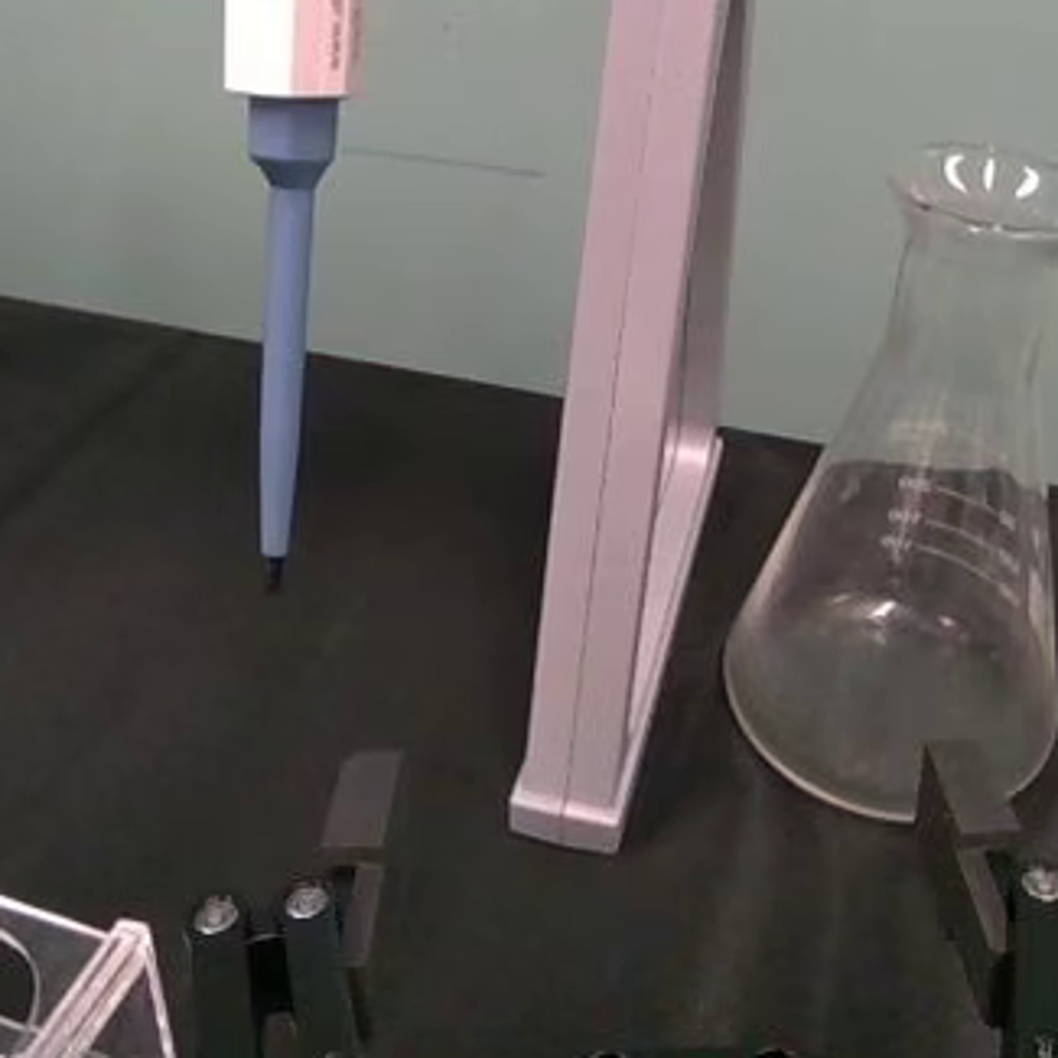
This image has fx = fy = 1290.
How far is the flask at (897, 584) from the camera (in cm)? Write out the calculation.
Physical span ≈ 15.6 cm
Opposite edges: (881, 819), (928, 153)
Apparent span = √((928 − 881)² + (819 − 153)²) = 668 px
Distance = focal length × physical span ÷ apparent span = 1290 × 15.6 ÷ 668 = 30.1 cm
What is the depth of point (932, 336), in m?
0.267
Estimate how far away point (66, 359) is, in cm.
47.2
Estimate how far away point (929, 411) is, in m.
0.272
